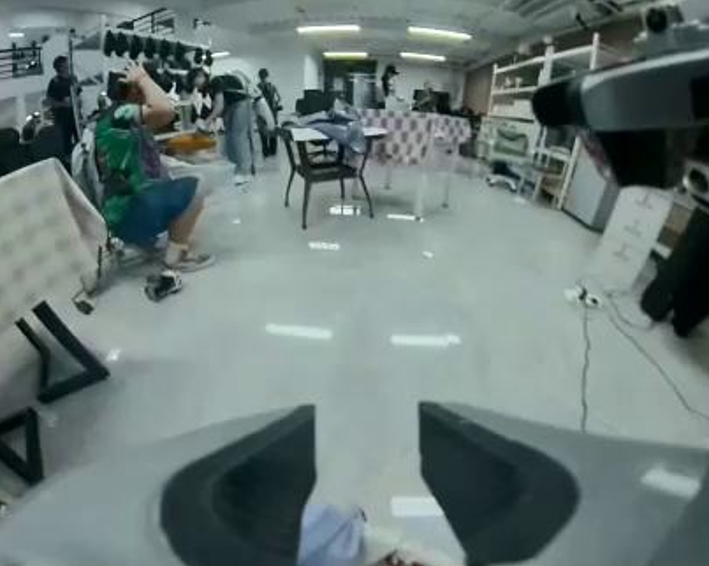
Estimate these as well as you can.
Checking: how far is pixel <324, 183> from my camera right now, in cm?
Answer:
It's about 283.1 cm away.
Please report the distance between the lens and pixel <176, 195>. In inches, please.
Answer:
About 43.4 in from the camera.
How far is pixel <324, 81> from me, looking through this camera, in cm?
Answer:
Close to 459.4 cm.
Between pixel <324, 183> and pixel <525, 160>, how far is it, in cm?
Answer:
259.9 cm or so.
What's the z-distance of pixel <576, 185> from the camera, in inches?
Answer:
92.5 in from the camera.
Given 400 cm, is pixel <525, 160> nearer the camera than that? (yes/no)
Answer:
yes
